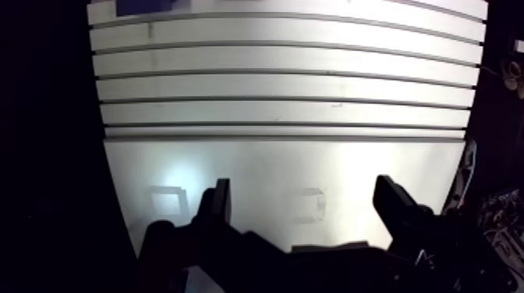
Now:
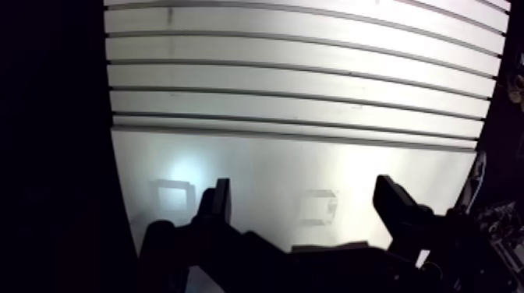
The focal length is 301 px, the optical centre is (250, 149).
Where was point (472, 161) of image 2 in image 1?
[462, 151]
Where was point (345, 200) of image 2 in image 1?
[335, 197]
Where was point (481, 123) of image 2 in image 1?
[468, 112]
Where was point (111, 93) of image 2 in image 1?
[102, 106]
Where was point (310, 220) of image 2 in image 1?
[301, 218]
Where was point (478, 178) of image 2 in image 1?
[469, 168]
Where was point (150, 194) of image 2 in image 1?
[145, 200]
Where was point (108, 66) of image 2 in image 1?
[97, 82]
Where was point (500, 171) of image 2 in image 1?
[499, 158]
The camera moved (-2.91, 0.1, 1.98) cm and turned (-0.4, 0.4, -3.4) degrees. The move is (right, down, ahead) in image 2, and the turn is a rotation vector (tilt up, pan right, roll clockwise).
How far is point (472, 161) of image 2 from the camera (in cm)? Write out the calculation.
Same point in image 1: (462, 151)
Lens distortion: too large to triangulate
Depth by eye ≈ 55.9 cm
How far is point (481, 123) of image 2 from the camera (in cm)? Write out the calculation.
Same point in image 1: (468, 112)
Lens distortion: too large to triangulate
Depth by eye ≈ 52.8 cm
